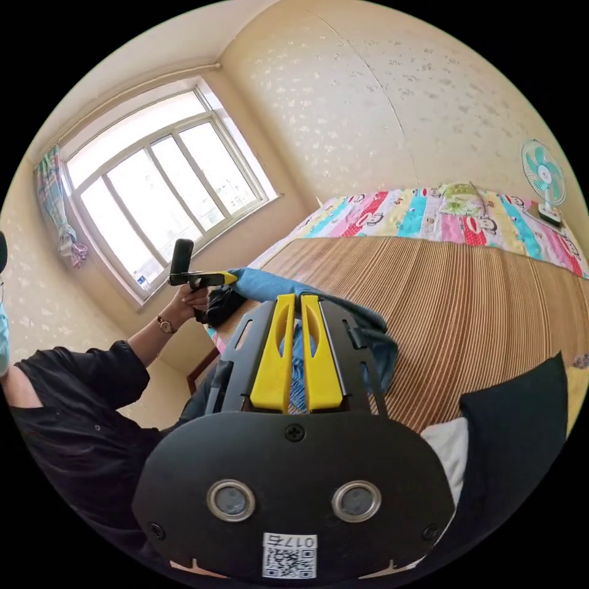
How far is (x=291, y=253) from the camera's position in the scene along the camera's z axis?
1.147 meters

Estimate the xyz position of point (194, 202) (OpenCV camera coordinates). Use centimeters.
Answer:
(-103.3, -103.0, 143.6)

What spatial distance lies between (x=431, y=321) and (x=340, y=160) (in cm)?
164.1

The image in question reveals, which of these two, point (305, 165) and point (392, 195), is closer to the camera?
point (392, 195)

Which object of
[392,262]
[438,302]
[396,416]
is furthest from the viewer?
[392,262]

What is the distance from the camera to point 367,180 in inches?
49.77

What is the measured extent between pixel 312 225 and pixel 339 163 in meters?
0.734

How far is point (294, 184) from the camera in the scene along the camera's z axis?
184.0 cm

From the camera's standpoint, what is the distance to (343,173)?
1.359 metres

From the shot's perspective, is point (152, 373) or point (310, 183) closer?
point (152, 373)

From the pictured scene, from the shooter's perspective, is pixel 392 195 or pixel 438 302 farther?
pixel 392 195

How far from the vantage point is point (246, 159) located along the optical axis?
1.579 metres

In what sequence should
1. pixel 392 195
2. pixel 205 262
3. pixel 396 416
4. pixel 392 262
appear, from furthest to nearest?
pixel 205 262, pixel 392 195, pixel 392 262, pixel 396 416

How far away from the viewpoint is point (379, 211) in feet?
3.312

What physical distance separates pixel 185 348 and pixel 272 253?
138.0 centimetres

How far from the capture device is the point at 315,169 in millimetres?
1519

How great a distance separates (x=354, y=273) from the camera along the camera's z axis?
695mm

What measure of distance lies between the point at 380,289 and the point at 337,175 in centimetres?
149.5

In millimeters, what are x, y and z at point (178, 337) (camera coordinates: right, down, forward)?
(-1208, 365, 1545)

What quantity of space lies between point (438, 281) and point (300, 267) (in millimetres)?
680

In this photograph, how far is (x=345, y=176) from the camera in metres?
1.379

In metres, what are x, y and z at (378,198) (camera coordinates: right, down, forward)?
(0.690, -0.847, 1.171)

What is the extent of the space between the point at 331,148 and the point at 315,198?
64.5 centimetres
